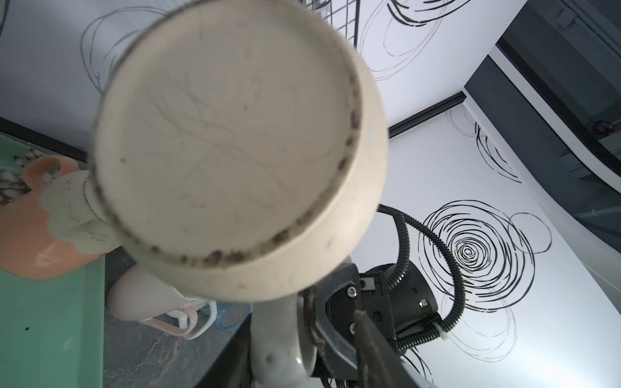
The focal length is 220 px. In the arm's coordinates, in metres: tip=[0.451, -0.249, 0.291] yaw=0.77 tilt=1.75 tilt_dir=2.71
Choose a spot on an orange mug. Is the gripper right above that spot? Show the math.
Orange mug: pixel (57, 233)
Where the gripper would land: (308, 319)
Offset right in the image ≈ -0.120 m
Offset up in the image ≈ 0.111 m
Image right, in the arm's axes = (cos(yaw), sin(yaw)) = (cos(0.77), sin(0.77)) = (0.718, 0.696)
Image up, in the arm's axes = (-sin(yaw), cos(yaw)) = (-0.696, 0.718)
Move = offset right * image right + offset up * image up = -0.120 * (0.718, 0.696) + 0.111 * (-0.696, 0.718) = (-0.163, -0.004) m
Goal = tip + move = (0.451, -0.249) + (-0.163, -0.004) = (0.288, -0.253) m
Distance to move = sqrt((-0.163)^2 + (-0.004)^2) = 0.163 m
Lined up (within 0.02 m)? 0.163 >= 0.02, so no
